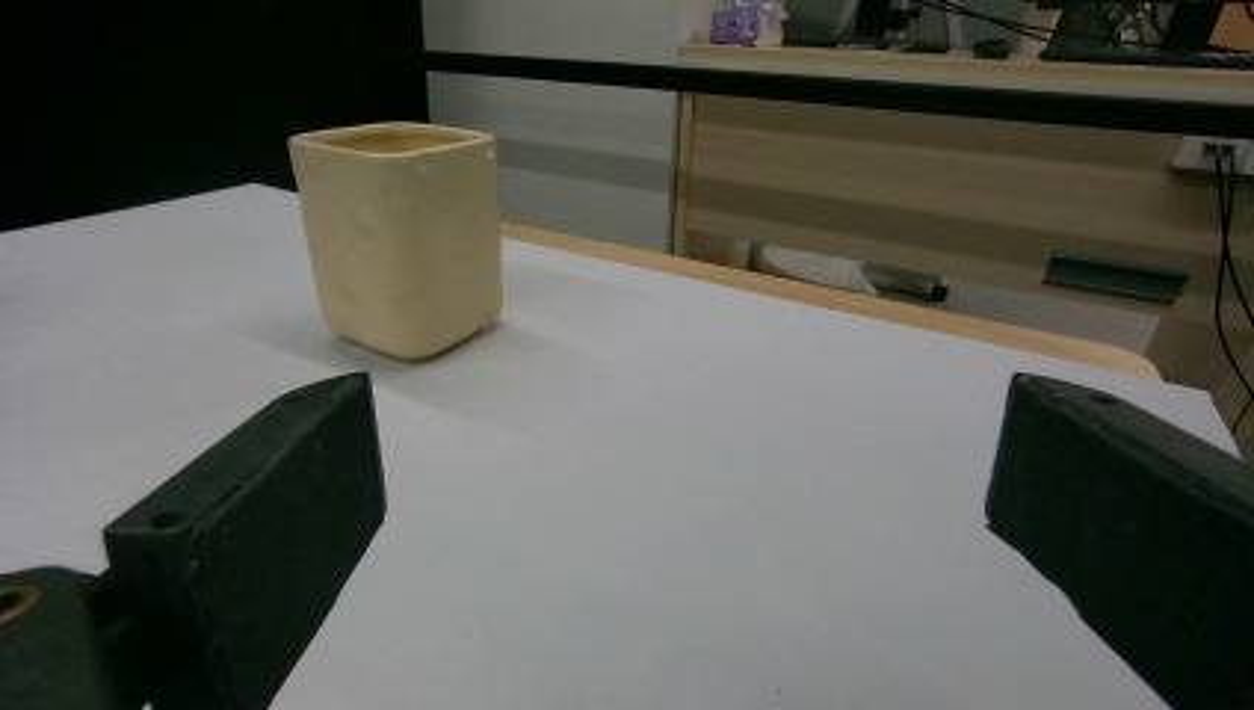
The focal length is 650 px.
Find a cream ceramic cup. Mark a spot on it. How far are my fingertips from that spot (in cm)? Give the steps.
Where the fingertips would meet: at (676, 392), depth ≈ 11.2 cm
Cream ceramic cup: at (394, 178), depth ≈ 29.0 cm
Forward = object depth - fingertip depth = 29.0 - 11.2 = 17.8 cm
Right of the fingertips ≈ -11.3 cm
Down from the fingertips ≈ -8.6 cm
Total distance = sqrt(forward^2 + right^2 + down^2) = sqrt(17.8^2 + (-11.3)^2 + (-8.6)^2) = 22.8 cm
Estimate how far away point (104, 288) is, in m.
0.419
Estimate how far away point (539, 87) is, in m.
1.605
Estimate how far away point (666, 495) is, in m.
0.253
